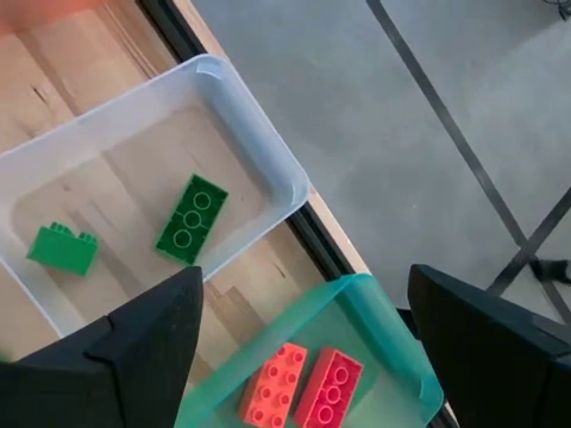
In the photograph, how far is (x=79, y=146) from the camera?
27.4 centimetres

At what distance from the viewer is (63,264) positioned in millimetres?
209

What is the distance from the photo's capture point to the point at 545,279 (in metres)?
1.830

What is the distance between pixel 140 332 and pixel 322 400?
0.277 meters

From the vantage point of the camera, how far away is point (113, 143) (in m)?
0.291

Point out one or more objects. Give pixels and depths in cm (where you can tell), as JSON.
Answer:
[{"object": "clear bin", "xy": [244, 113]}, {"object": "green bin", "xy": [386, 310], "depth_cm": 30.2}]

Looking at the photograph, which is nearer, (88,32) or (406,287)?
(88,32)

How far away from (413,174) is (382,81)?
0.402m

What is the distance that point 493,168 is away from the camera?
180.4 cm

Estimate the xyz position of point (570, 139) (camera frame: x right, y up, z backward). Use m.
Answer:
(1.541, 0.403, -2.118)

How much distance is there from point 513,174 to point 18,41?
2.041 meters

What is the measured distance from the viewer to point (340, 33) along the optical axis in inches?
60.47

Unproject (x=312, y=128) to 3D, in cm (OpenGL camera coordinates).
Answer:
(9.6, 30.7, -139.8)

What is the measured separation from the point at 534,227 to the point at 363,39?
3.935 ft

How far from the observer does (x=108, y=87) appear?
11.72 inches

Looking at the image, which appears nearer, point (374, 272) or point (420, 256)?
point (374, 272)

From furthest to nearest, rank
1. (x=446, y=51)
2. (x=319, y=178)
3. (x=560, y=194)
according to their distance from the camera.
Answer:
(x=560, y=194)
(x=446, y=51)
(x=319, y=178)

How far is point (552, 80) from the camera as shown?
2.140 meters
